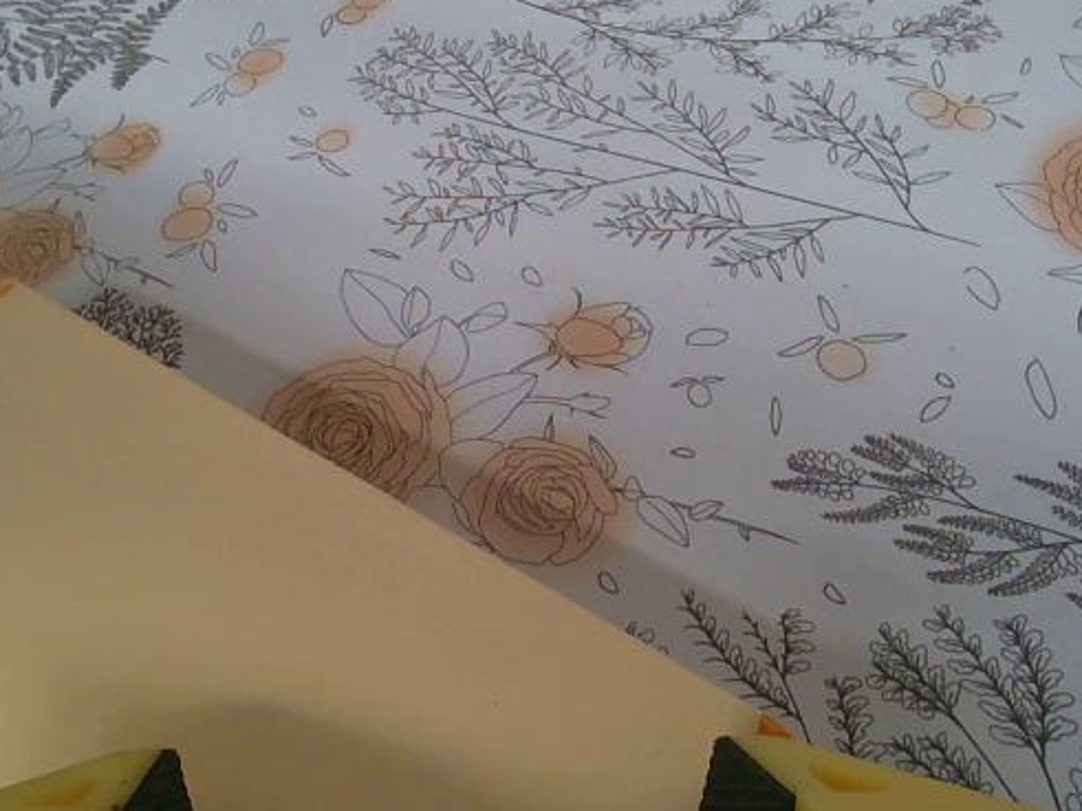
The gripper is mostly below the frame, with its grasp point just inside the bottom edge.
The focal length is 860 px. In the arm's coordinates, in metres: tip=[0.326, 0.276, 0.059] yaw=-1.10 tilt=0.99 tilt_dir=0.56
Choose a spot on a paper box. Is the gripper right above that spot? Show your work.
Paper box: at (172, 571)
Going straight down, the gripper lands at: (454, 792)
Offset right in the image ≈ -0.036 m
Offset up in the image ≈ 0.028 m
Image right, in the arm's axes = (cos(yaw), sin(yaw)) = (cos(-1.10), sin(-1.10)) = (0.454, -0.891)
Image up, in the arm's axes = (-sin(yaw), cos(yaw)) = (0.891, 0.454)
Move = offset right × image right + offset up × image up = -0.036 × (0.454, -0.891) + 0.028 × (0.891, 0.454) = (0.009, 0.045) m
Goal = tip + move = (0.326, 0.276) + (0.009, 0.045) = (0.335, 0.321) m
Length of the move = √(0.009² + 0.045²) = 0.046 m
Lined up (within 0.02 m)? 0.046 ≥ 0.02, so no
